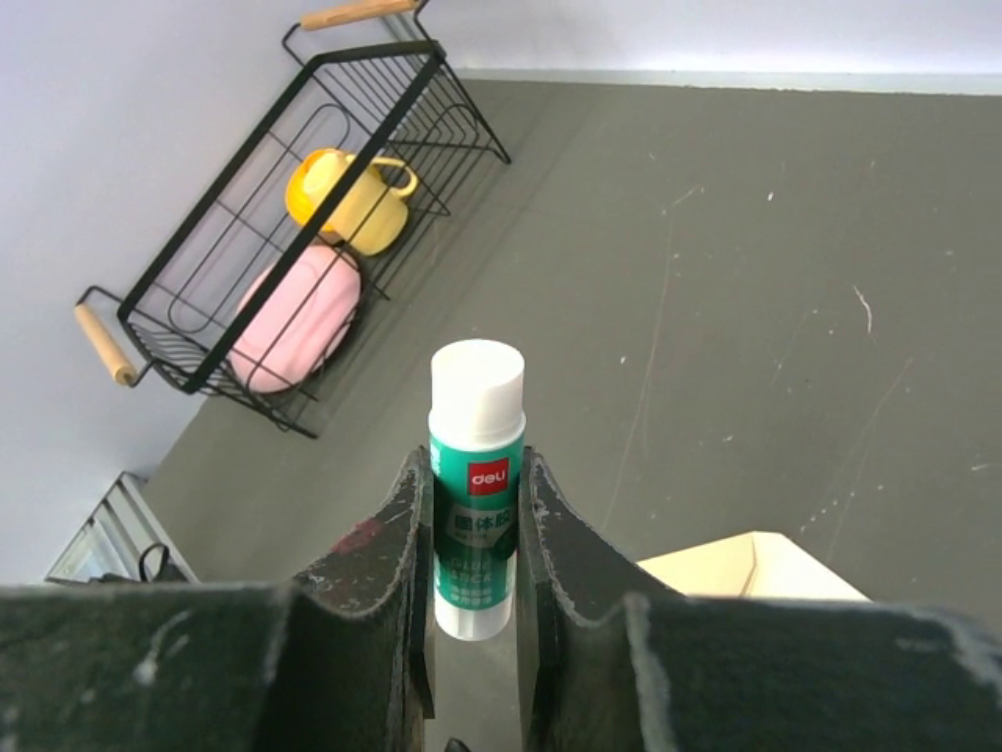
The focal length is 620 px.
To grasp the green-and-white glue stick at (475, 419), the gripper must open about 1.7 cm.
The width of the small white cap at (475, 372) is 1.7 cm.
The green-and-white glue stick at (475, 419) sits 11.4 cm from the camera.
